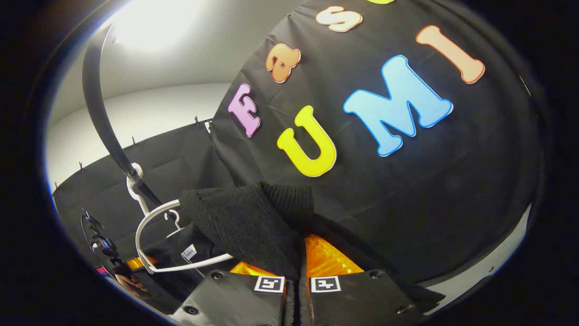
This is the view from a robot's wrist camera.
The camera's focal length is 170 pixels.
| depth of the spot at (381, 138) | 22.1 in |
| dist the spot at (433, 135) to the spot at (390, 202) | 13.1 in |
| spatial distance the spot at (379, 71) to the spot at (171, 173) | 58.3 in |
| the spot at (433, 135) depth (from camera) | 16.4 in |
